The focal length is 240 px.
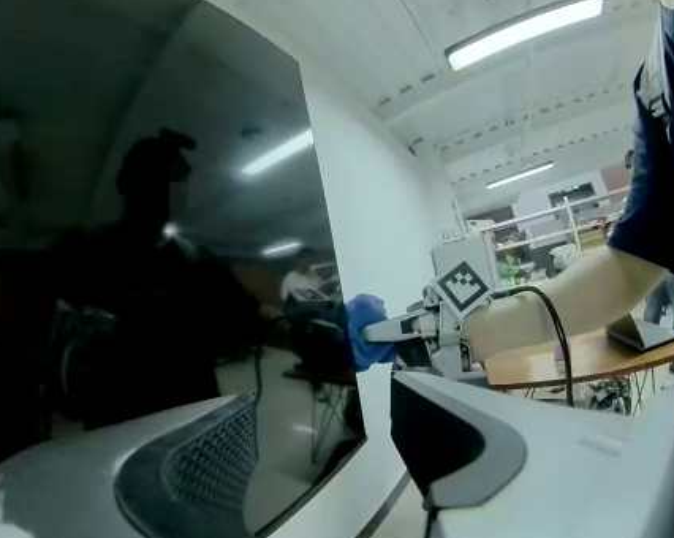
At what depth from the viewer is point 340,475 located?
2.536 feet

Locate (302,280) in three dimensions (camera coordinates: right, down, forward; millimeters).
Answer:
(-40, 14, 281)

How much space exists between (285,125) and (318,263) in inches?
8.27

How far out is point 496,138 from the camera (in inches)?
102.82

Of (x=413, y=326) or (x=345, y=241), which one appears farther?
(x=345, y=241)

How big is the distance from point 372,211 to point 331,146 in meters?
0.457

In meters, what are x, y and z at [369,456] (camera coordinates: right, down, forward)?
(0.157, 0.857, 0.927)

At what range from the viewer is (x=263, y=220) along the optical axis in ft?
0.820

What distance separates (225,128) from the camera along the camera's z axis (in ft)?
0.741

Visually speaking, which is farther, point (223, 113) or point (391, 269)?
point (391, 269)

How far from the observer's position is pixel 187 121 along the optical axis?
0.188 metres

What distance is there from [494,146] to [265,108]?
3562mm

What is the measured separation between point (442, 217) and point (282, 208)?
2.705 m

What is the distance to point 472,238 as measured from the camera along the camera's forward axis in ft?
6.603

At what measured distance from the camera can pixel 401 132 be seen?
2469mm

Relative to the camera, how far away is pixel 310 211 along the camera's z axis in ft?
1.052

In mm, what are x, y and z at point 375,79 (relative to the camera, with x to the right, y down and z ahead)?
(341, -1577, 1675)

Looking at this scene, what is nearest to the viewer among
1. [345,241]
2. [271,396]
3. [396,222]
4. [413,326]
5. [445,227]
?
[271,396]

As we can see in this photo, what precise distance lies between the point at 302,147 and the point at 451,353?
361mm

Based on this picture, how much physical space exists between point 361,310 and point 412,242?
166.3cm

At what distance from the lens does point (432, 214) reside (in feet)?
8.652

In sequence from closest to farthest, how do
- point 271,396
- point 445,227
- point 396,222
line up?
point 271,396
point 396,222
point 445,227

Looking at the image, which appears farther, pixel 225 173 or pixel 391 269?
pixel 391 269
